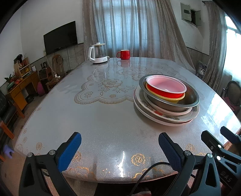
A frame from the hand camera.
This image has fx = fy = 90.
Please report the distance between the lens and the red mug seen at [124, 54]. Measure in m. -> 0.75 meters
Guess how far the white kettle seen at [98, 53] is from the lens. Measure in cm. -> 66 centimeters
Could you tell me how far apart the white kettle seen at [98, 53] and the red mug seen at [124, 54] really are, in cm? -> 23 centimeters
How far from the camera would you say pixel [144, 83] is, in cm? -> 24 centimeters
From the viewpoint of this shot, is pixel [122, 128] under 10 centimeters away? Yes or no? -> No
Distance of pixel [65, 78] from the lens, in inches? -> 21 inches
